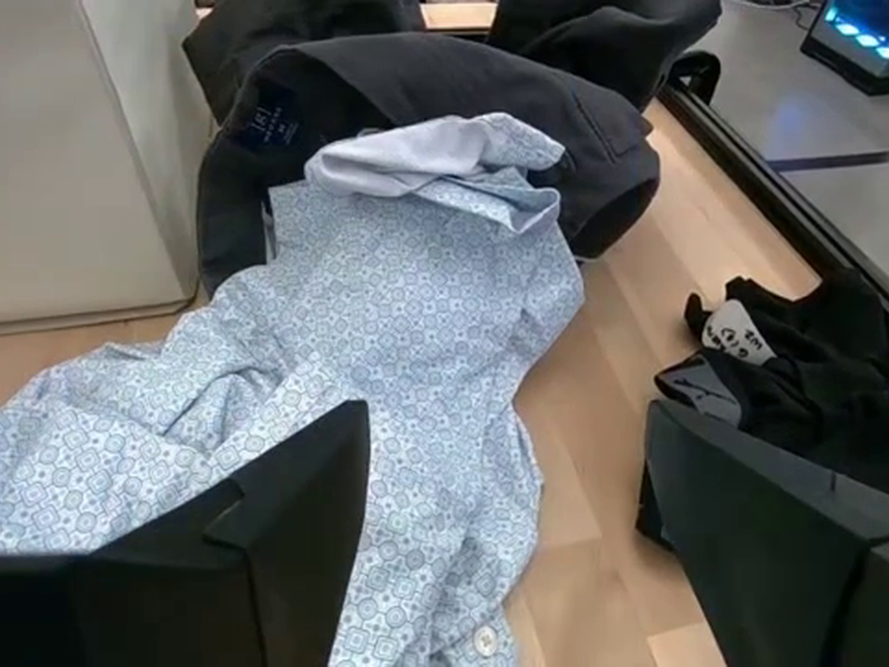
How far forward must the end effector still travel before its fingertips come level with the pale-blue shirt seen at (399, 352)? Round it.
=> ~18 centimeters
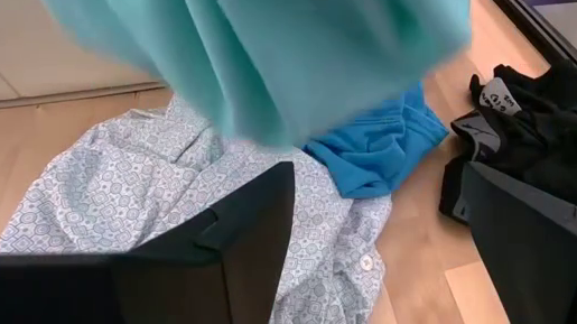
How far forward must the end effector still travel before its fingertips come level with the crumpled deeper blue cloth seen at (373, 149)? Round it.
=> ~18 centimeters
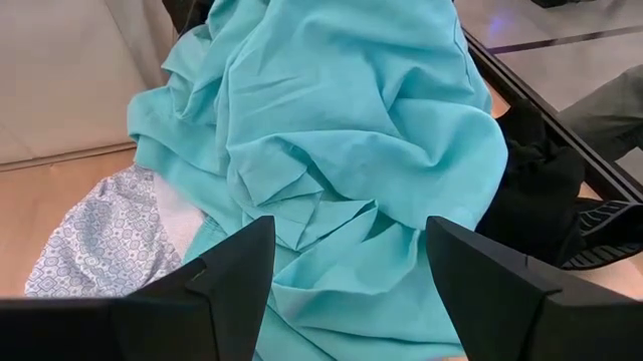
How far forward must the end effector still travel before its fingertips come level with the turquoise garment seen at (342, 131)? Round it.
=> ~12 centimeters
